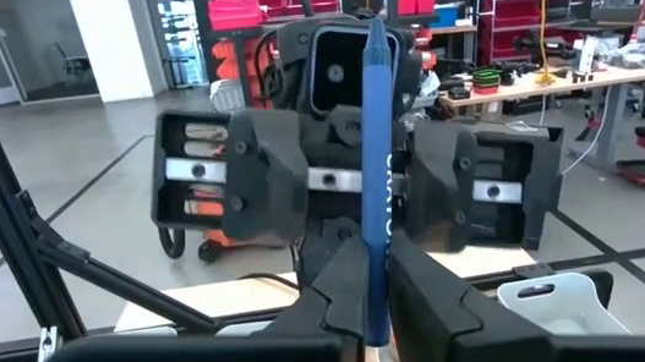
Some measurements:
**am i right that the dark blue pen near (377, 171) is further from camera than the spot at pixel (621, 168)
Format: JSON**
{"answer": false}

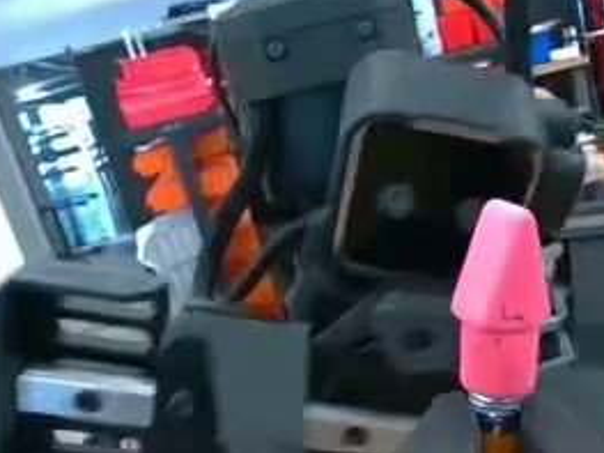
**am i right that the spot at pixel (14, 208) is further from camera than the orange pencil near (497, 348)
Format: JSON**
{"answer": true}

